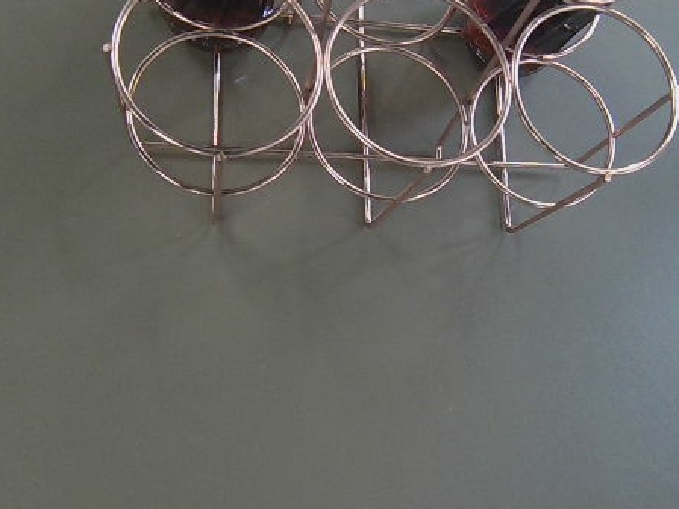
viewer distance to point [394, 81]: 43.9 centimeters.
point [302, 34] to point [394, 81] dist: 6.3 centimeters.
spatial distance point [162, 441] to point [438, 264]: 18.3 centimeters.
sensor-to-point [438, 264] distance: 41.8 centimeters.
